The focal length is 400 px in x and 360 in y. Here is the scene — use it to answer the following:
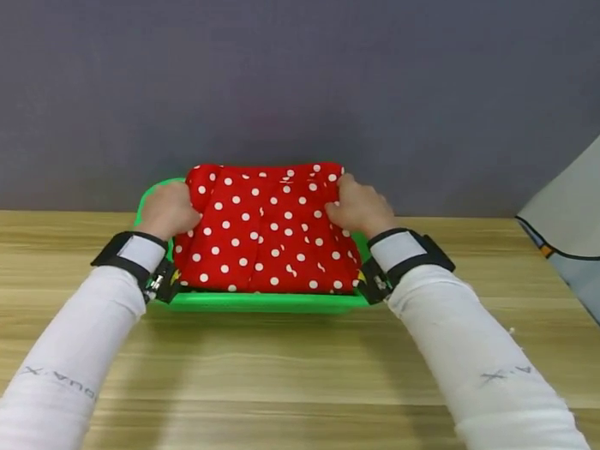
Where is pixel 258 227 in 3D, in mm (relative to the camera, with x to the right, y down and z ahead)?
(-59, 3, 576)

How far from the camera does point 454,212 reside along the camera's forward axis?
83.8 cm

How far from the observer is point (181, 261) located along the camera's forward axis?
1.710ft

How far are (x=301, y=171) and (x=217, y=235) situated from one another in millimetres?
171

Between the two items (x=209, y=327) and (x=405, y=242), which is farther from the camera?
(x=209, y=327)

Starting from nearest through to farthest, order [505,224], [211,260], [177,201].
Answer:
[177,201], [211,260], [505,224]

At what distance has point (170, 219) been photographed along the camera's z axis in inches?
16.60

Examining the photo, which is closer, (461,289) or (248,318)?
(461,289)

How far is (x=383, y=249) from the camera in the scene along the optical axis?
1.386ft

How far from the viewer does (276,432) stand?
495 mm

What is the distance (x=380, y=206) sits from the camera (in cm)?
48.8

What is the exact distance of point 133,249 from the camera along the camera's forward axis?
14.67 inches

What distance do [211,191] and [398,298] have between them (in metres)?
0.29

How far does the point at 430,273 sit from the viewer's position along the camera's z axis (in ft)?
1.30

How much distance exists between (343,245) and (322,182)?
0.336ft

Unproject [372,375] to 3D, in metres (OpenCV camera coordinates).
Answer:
(0.090, 0.218, 0.574)

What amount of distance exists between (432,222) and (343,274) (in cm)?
33.2

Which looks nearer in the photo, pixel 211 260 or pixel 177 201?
pixel 177 201

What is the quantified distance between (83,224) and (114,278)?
0.43 m

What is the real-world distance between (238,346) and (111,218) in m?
0.38

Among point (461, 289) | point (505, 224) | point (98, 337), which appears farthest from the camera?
point (505, 224)

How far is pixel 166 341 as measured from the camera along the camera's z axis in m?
0.55

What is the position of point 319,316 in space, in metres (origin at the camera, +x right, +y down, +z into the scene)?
(0.025, 0.148, 0.614)
